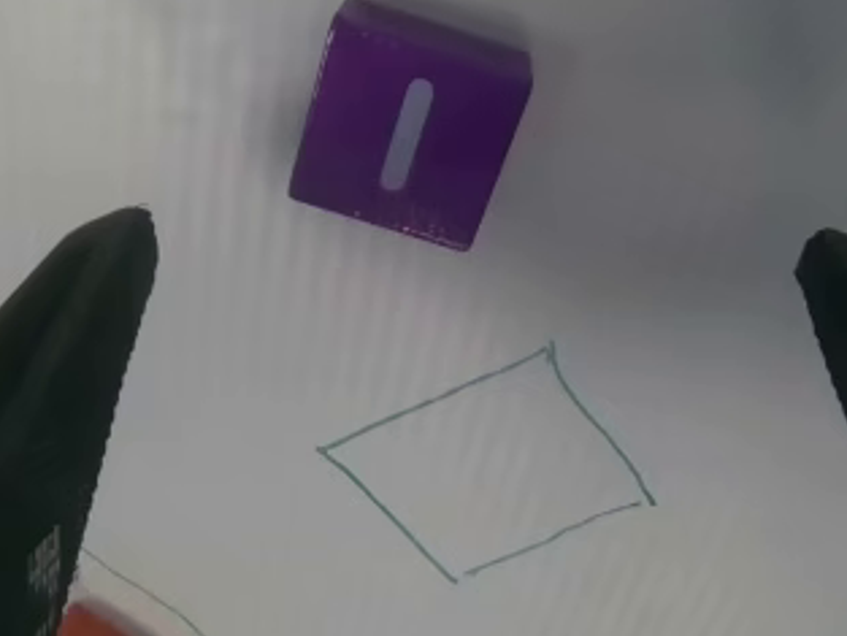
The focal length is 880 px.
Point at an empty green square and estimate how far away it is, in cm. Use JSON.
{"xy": [491, 464], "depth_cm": 17.8}
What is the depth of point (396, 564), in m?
0.19
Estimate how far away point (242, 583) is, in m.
0.20
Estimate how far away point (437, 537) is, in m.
0.19
